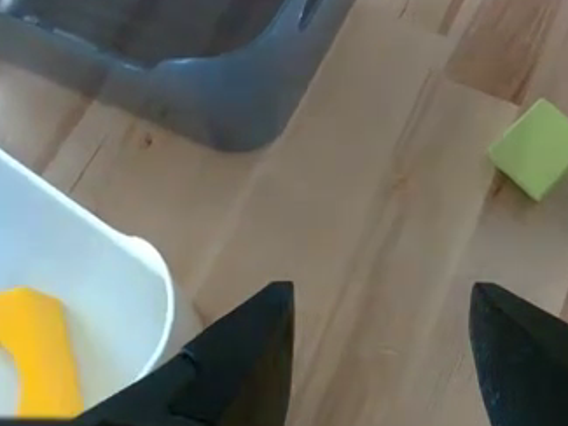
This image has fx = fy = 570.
Tell me how far into the scene the yellow block @ (21, 351) sits, measured from the camera.
Answer: 8.5 inches
which is nearer, pixel (505, 304) or pixel (325, 206)
Answer: pixel (505, 304)
How far do you reckon pixel (91, 82) is from pixel (184, 49)?
Answer: 2.0 inches
closer one? pixel (294, 407) / pixel (184, 49)
Answer: pixel (294, 407)
Pixel (402, 357) closer than 4.7 inches to the lens?
Answer: no
Find the distance between pixel (2, 65) and the camera.
Answer: 11.1 inches
